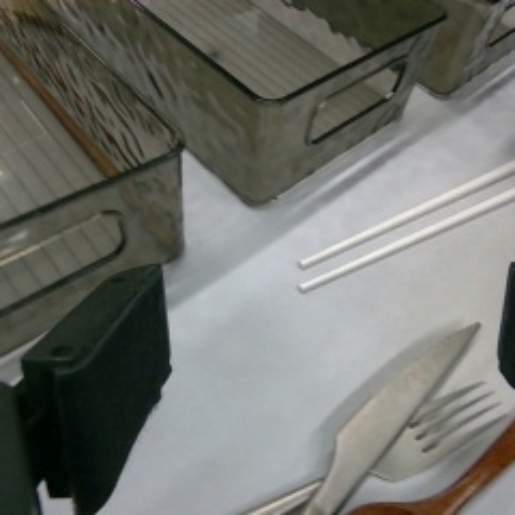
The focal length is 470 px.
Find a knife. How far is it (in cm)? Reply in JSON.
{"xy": [365, 436], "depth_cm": 20.2}
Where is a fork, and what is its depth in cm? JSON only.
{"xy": [432, 438], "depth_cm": 21.2}
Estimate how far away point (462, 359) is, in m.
0.24
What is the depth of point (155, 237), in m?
0.22
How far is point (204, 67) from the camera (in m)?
0.23
